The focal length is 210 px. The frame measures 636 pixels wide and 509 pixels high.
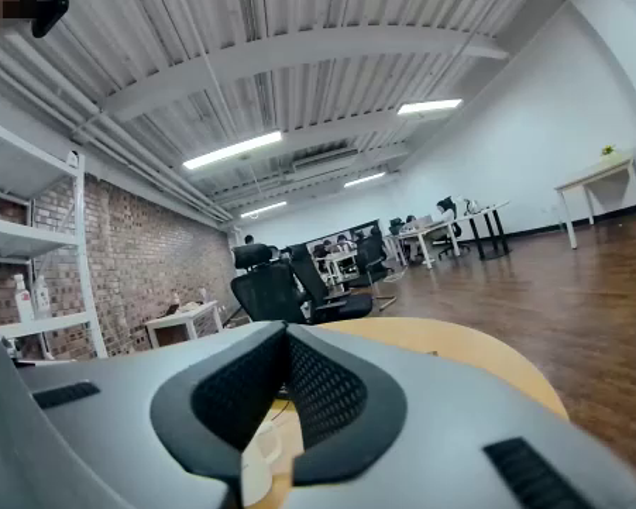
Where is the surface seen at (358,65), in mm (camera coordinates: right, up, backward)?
(546, 2186, -1916)

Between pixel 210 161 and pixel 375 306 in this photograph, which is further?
pixel 375 306

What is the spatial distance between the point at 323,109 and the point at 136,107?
2.345m

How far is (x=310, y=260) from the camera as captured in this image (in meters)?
2.256

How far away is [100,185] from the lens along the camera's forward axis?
1.528 meters

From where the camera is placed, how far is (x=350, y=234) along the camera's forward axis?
435.4 cm

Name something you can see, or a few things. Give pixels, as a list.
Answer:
- cup (260, 457)

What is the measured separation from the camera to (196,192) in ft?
10.216

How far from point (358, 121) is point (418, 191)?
2244 millimetres

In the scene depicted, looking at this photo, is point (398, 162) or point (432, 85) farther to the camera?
point (398, 162)

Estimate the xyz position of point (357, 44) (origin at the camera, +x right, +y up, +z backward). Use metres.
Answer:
(0.428, 1.913, -1.405)

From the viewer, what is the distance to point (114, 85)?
1021mm

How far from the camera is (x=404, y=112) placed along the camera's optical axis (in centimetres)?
237.0

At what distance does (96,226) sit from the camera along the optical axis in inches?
57.03

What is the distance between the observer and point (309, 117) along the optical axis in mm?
2692

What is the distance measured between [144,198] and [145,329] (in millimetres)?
1723

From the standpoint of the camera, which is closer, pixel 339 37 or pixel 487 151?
pixel 339 37

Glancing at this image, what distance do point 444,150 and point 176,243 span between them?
5.138 m
